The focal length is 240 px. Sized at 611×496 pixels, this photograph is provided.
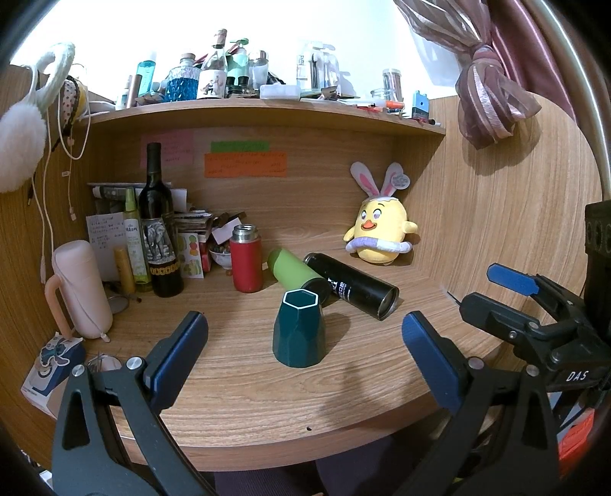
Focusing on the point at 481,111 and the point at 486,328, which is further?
the point at 481,111

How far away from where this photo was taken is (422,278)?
1.719 feet

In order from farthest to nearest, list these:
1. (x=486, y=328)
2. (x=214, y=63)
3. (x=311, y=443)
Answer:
(x=214, y=63)
(x=311, y=443)
(x=486, y=328)

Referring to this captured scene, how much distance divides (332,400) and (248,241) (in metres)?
0.293

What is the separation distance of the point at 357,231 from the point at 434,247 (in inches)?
8.03

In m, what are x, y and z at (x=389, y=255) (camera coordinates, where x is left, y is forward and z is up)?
(-0.204, 0.546, -0.019)

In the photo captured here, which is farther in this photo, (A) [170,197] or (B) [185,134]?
(B) [185,134]

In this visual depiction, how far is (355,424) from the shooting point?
7.67 inches

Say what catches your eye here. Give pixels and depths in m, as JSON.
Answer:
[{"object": "black flask", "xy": [351, 286], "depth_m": 0.395}, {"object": "lime green flask", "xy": [296, 273], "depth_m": 0.408}, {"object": "light wooden desk", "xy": [237, 397], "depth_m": 0.221}]

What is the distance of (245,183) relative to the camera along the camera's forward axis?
1.823 ft

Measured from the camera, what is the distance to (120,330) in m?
0.282

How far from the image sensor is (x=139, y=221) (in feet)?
1.193

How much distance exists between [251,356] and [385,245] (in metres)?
0.377

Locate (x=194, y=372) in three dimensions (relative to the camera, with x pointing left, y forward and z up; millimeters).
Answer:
(142, 245, -161)

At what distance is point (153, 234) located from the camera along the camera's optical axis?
0.349 metres

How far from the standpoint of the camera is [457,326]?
34.2 cm

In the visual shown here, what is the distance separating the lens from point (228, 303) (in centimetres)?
40.4

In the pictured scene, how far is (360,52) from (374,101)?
0.330 meters
